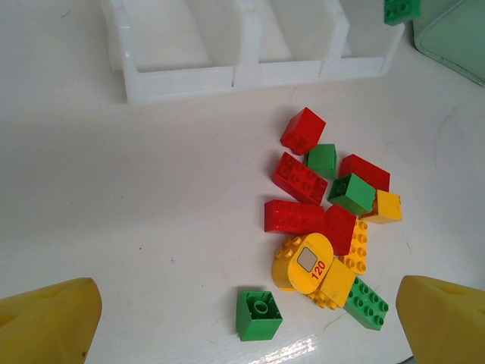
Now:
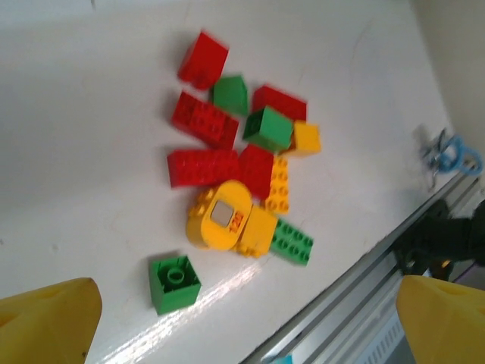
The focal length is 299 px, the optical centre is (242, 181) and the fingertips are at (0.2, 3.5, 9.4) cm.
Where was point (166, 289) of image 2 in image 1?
[253, 316]
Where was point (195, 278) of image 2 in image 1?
[277, 313]
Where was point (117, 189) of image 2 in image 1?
[223, 224]
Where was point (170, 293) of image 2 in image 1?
[256, 320]
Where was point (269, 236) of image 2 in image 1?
[346, 291]
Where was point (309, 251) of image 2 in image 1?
[384, 316]
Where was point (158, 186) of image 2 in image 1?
[254, 228]
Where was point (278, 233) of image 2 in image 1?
[354, 290]
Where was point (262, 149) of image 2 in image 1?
[345, 210]
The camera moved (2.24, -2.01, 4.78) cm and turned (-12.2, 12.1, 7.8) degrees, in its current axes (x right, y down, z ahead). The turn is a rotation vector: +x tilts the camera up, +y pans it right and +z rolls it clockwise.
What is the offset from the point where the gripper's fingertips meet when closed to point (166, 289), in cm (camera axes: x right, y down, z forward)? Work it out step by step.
Match in image 1: (253, 316)
Lens distortion: small
With the camera's turn undone = (253, 316) rotated by (12.2, -12.1, -7.8) degrees = (204, 248)
Disparity in y = 248 - 289 = -41 px
Pixels from centre = 248 - 181 = 67 px
Depth = (focal length · move down - pixels from centre · move ahead) / disparity = (299 · (-2.01) - 67 · 4.78) / (-41) = (-600.99 - 320.26) / (-41) = -921.25 / (-41) = 22.5 cm
Right of the camera = (x - centre x) · depth / focal length = (166 - 242) · 22.5 / 299 = -5.7 cm
Down from the camera = (y - centre y) · depth / focal length = (289 - 181) · 22.5 / 299 = 8.1 cm
From the fingertips = (right, down, depth) - fingertips = (-5.7, 8.1, 22.5) - (0.2, 3.5, 9.4) = (-5.9, 4.6, 13.1) cm
Between the fingers? no
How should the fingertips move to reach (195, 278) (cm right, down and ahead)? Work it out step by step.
Match in image 1: (277, 313)
Lens distortion: small
With the camera's turn undone = (277, 313) rotated by (12.2, -12.1, -7.8) degrees = (226, 241)
Disparity in y = 241 - 278 = -37 px
Pixels from centre = 241 - 181 = 60 px
Depth = (focal length · move down - pixels from centre · move ahead) / disparity = (299 · (-2.01) - 60 · 4.78) / (-37) = (-600.99 - 286.8) / (-37) = -887.79 / (-37) = 24.0 cm
Right of the camera = (x - centre x) · depth / focal length = (195 - 242) · 24.0 / 299 = -3.8 cm
Down from the camera = (y - centre y) · depth / focal length = (278 - 181) · 24.0 / 299 = 7.8 cm
From the fingertips = (right, down, depth) - fingertips = (-3.8, 7.8, 24.0) - (0.2, 3.5, 9.4) = (-4.0, 4.3, 14.6) cm
Between the fingers? no
